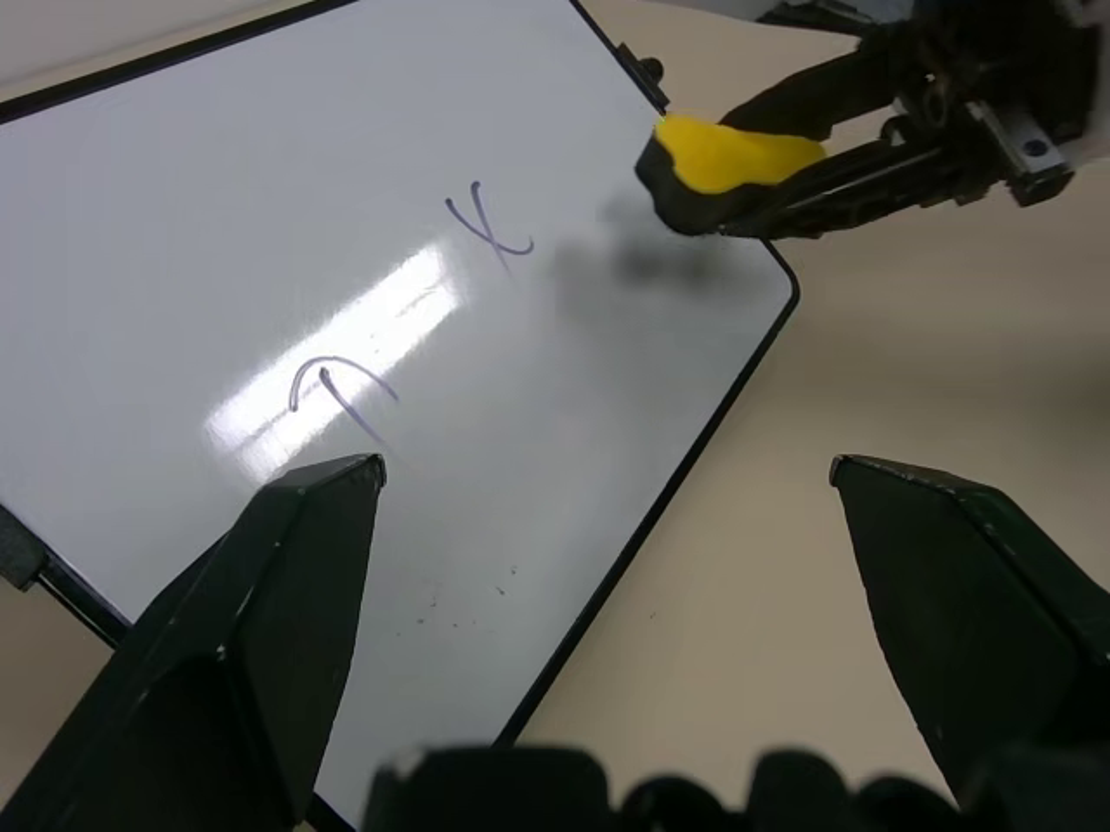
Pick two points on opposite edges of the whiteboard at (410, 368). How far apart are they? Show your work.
True span ≈ 19.3 cm
Edges: (106, 91), (617, 557)
Apparent span = √((617 − 106)² + (557 − 91)²) = 692 px
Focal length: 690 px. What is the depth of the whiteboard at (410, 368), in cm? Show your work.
Depth = focal length × true span / apparent span = 690 × 19.3 / 692 = 19.2 cm
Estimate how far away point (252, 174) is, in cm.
19.1
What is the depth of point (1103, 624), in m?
0.061
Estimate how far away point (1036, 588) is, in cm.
6.5
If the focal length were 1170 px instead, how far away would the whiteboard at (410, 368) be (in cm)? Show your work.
Depth = focal length × true span / apparent span = 1170 × 19.3 / 692 = 32.6 cm
